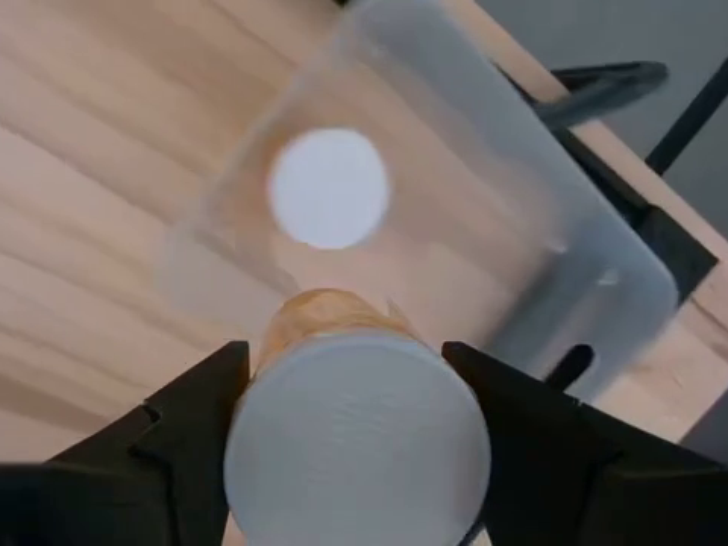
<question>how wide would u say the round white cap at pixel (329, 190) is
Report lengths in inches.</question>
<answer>Probably around 1.8 in.</answer>
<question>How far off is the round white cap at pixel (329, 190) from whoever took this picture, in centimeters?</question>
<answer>18.4 cm.</answer>
